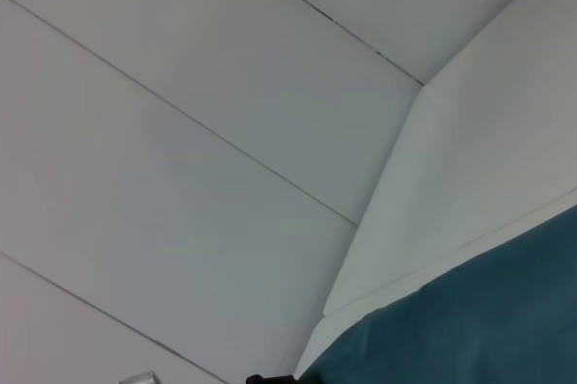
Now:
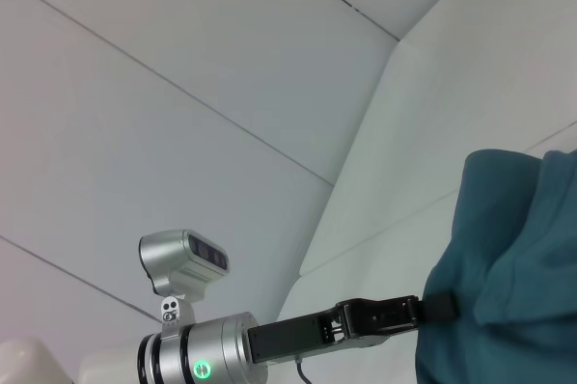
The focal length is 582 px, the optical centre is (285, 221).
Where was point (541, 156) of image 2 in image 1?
[568, 208]
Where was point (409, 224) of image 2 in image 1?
[435, 269]
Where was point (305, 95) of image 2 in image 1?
[330, 136]
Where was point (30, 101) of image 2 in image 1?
[66, 141]
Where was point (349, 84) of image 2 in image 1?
[374, 127]
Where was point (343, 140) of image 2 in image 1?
[367, 181]
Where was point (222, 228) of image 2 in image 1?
[246, 266]
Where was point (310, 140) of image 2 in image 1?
[334, 181]
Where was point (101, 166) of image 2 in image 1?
[132, 204]
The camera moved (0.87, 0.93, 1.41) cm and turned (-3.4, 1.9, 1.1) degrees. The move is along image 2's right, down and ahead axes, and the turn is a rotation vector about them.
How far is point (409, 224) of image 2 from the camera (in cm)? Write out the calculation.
Match in image 1: (435, 269)
Lens distortion: small
Without the rotation = (435, 269) rotated by (3.4, -1.9, -1.1) degrees = (415, 231)
Parallax in y = 231 − 224 = 7 px, too small to triangulate
Depth ≈ 71.2 cm
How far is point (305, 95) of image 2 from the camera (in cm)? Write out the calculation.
Match in image 1: (330, 136)
Lens distortion: small
Without the rotation = (330, 136) rotated by (3.4, -1.9, -1.1) degrees = (309, 100)
Parallax in y = 100 − 95 = 5 px, too small to triangulate
Depth ≈ 117.9 cm
